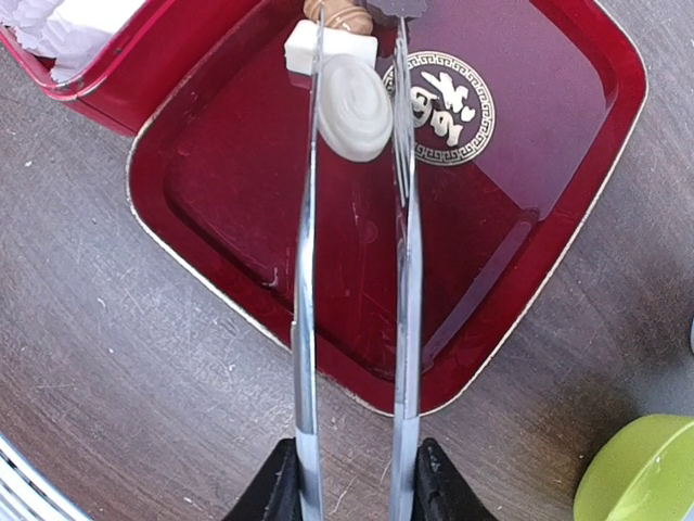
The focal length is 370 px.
If a grasp were aimed at the exact centre of this view, on which side of the gripper would the dark red tray at (218, 162) be, left or right?

Left.

In a left-to-right mirrored copy of this picture, which half holds the part of the dark red tray at (218, 162): right or left?

Right.

